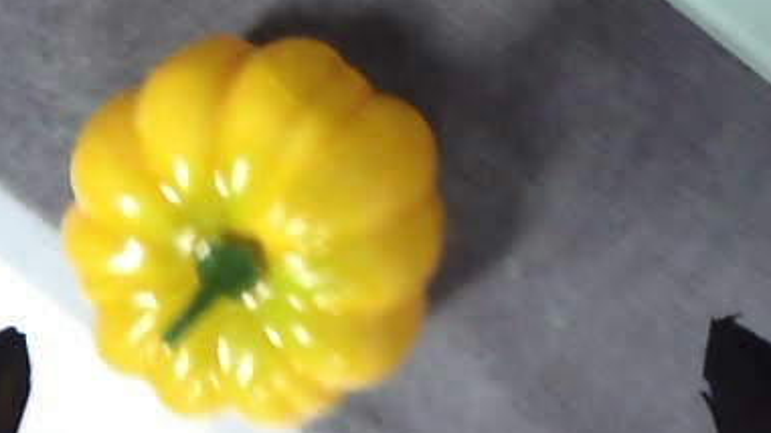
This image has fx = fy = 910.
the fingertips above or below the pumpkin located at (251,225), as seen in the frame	below
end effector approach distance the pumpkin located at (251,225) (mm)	55
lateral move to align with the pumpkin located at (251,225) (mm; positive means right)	-23
